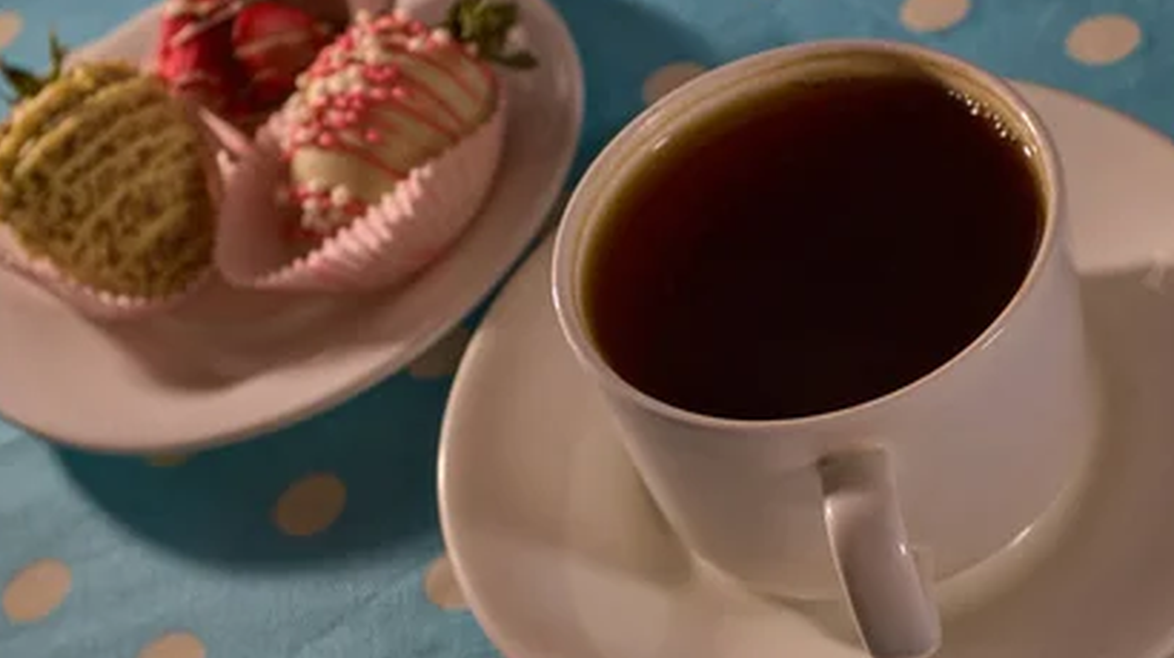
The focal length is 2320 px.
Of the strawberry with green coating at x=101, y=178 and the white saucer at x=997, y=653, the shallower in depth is the white saucer.
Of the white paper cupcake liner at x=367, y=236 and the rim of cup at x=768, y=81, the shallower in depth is the rim of cup.
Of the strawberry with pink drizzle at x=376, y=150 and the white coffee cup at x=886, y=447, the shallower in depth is the white coffee cup.
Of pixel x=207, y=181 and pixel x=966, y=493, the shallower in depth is pixel x=966, y=493.
